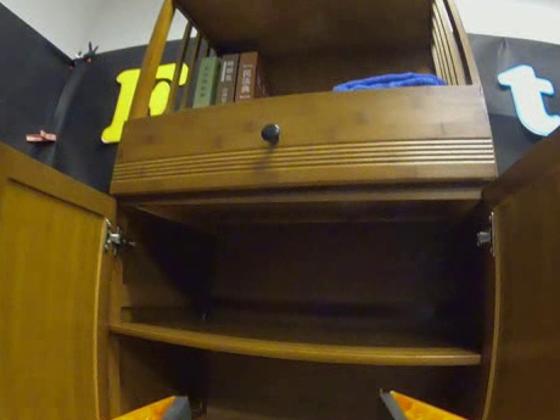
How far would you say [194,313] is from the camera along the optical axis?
78.0cm

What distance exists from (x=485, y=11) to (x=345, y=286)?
1.313 metres

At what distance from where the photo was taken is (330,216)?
2.041ft

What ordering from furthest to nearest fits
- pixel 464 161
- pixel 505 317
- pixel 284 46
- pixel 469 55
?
pixel 284 46
pixel 469 55
pixel 464 161
pixel 505 317

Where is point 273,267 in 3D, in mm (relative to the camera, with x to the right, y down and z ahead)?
(-15, 142, 843)

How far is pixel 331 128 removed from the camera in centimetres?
49.5

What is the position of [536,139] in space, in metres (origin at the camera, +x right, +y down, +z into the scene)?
(0.741, -0.239, 0.938)

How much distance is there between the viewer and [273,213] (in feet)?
1.996

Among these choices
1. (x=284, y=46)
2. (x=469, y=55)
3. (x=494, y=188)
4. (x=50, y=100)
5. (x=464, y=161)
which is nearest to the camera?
(x=494, y=188)

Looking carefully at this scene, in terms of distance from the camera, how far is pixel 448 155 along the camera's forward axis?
0.435m

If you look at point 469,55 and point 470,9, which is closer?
point 469,55

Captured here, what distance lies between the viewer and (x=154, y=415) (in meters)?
0.123

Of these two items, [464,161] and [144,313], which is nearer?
[464,161]

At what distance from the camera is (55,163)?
1.107 metres

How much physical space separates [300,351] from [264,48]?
0.863 m

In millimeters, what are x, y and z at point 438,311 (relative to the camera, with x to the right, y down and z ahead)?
(331, 236, 737)

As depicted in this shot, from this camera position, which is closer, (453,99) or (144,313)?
(453,99)

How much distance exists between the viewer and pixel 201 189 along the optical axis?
1.717 ft

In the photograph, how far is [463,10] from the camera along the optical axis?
1201 millimetres

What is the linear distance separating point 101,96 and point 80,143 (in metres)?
0.207

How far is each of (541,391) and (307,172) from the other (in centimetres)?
37.9

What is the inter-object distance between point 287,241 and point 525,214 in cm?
58.6

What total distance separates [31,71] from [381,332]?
1369 millimetres
